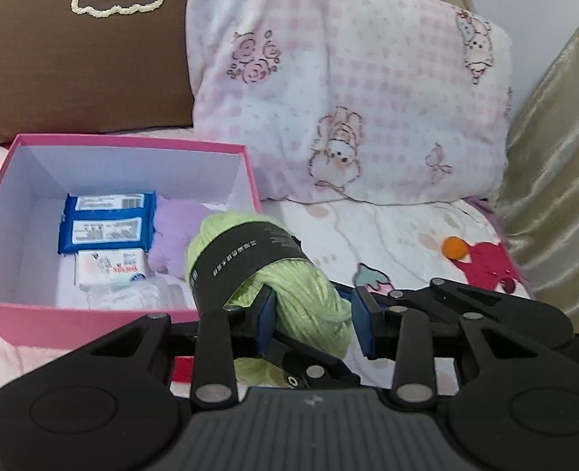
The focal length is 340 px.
The camera sees the spot at pixel (324, 7) at a depth of 400 millimeters.
The range from the camera to the black paper label at (244, 257) is 161 millimeters.
The bed at (399, 229) has a depth from the camera of 561 millimeters.
The 3D distance between the spot at pixel (215, 351) and the green yarn skein at (262, 280) comes to 73 millimeters.
Between the green yarn skein at (262, 280) and the lilac plush at (170, 234), the lens is nearest to the green yarn skein.
